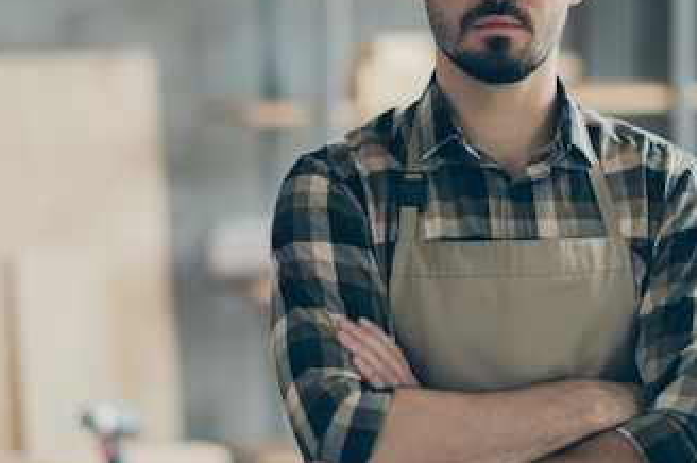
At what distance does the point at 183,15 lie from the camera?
5075 millimetres

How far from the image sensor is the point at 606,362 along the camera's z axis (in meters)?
2.30

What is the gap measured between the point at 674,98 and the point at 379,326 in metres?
2.78

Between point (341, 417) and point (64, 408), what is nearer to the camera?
point (341, 417)

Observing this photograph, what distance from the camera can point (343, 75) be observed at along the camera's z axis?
5.23m

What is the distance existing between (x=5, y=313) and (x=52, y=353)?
174 mm

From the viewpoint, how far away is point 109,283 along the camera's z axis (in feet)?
16.3

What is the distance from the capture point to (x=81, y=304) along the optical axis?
16.0ft

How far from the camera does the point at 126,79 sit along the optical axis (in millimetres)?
4991

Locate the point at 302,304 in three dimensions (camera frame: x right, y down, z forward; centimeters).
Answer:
(-6, 9, 225)

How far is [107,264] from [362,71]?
915 mm

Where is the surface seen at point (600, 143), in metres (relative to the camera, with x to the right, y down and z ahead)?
(0.33, -0.12, 2.33)

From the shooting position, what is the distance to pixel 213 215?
511cm

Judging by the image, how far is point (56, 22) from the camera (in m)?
5.00

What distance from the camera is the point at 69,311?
487 centimetres

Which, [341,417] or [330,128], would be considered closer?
[341,417]

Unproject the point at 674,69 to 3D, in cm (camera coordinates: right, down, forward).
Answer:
(90, -45, 487)

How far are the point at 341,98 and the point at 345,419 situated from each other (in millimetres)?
2852

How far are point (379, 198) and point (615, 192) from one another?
311mm

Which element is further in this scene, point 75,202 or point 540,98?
point 75,202

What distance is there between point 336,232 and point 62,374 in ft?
8.96
